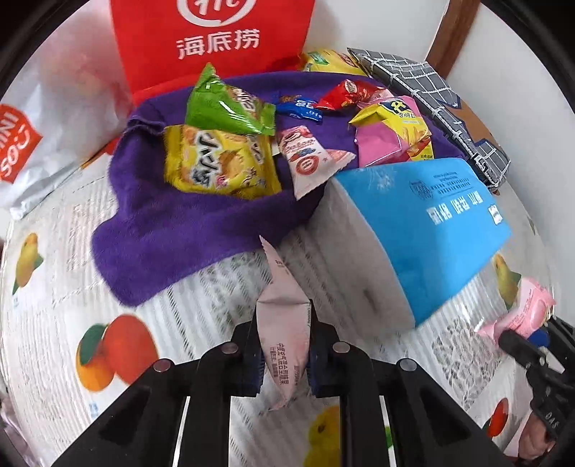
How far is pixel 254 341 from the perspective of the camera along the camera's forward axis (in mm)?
80

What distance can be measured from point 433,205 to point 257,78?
0.811ft

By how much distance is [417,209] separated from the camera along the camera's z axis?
0.320 ft

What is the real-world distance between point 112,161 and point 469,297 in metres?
0.322

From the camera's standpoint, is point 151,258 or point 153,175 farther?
point 153,175

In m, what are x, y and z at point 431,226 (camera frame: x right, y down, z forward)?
(0.075, -0.012, 0.094)

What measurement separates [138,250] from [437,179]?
18.2 cm

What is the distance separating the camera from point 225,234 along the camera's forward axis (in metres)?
0.114

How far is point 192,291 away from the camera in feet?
0.424

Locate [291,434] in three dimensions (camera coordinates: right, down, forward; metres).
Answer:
(0.004, 0.109, 0.096)

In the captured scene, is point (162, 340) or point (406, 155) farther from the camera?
point (406, 155)

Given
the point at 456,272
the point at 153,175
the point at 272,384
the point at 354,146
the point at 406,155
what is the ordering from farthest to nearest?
the point at 354,146, the point at 406,155, the point at 153,175, the point at 272,384, the point at 456,272

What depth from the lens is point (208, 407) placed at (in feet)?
0.158

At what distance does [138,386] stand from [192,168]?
0.397 ft

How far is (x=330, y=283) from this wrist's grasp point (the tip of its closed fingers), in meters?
0.033

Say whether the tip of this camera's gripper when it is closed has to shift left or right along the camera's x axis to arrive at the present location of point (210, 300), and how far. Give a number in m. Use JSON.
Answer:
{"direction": "left", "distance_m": 0.045}

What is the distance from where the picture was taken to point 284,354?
7.7 centimetres

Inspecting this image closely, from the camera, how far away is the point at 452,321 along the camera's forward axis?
0.436 ft

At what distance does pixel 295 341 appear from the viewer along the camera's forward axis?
0.079 meters

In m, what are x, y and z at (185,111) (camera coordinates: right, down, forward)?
(-0.115, -0.161, 0.202)

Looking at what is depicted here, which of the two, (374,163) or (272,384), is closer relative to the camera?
(272,384)

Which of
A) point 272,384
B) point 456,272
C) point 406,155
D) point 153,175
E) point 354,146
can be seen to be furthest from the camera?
point 354,146

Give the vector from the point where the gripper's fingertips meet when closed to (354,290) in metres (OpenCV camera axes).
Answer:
(0.041, -0.011, -0.008)

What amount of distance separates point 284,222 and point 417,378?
107mm

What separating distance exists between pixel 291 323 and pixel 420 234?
73mm

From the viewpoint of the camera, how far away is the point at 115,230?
0.101 meters

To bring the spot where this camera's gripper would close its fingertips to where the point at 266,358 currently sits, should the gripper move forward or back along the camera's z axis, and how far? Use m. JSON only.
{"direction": "back", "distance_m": 0.053}
